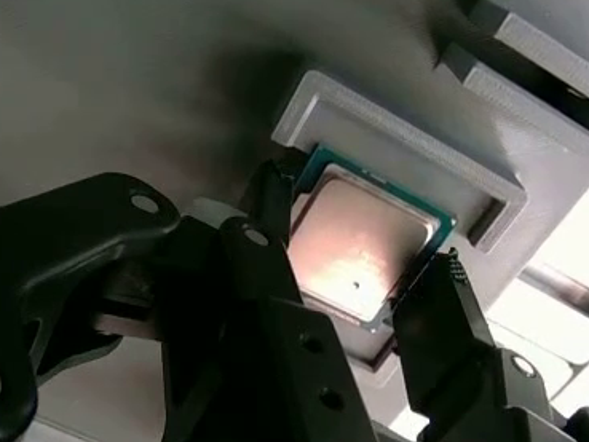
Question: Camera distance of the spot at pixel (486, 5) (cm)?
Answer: 13.2 cm

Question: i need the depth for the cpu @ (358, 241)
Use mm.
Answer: 147 mm

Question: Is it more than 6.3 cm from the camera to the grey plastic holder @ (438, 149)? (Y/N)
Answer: Y

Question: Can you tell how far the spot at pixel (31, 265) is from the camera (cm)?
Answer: 8.4 cm

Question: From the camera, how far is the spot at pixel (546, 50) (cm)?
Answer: 11.9 cm

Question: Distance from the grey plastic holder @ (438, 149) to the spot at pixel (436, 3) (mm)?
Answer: 30 mm

